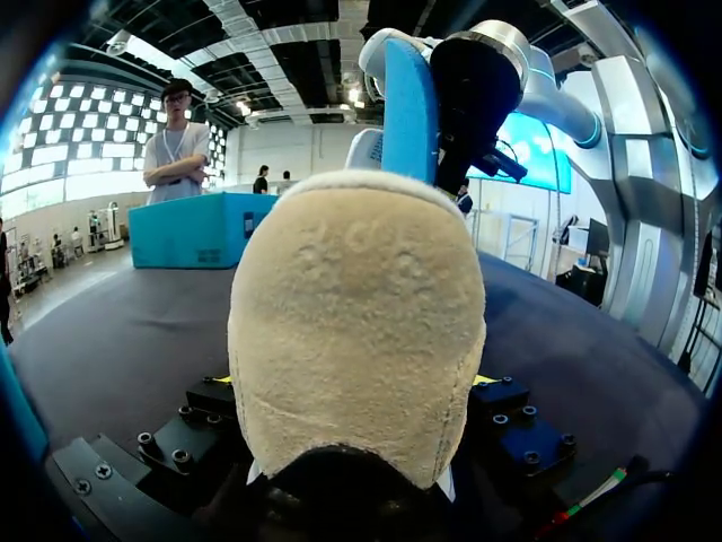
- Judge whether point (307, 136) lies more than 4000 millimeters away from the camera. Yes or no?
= yes
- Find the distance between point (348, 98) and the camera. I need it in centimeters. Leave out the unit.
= 498.4
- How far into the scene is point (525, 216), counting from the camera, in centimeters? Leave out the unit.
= 265.1
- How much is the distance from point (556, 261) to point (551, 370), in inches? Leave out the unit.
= 121.4
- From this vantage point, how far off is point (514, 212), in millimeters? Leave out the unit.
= 2811
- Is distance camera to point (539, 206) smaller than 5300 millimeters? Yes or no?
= yes
